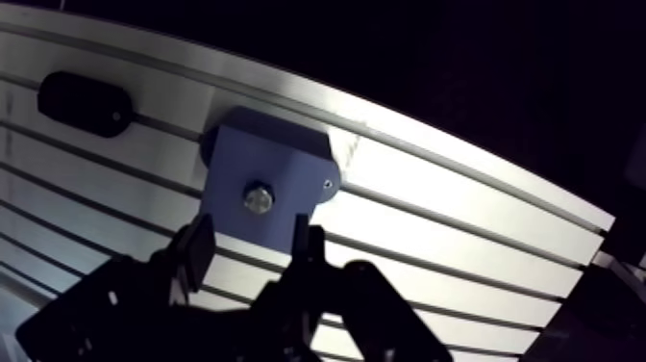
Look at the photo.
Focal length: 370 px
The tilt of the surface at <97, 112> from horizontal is 7°.
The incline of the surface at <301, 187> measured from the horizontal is 0°.
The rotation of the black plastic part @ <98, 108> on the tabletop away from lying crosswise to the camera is 21°.
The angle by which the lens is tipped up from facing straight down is 21°.
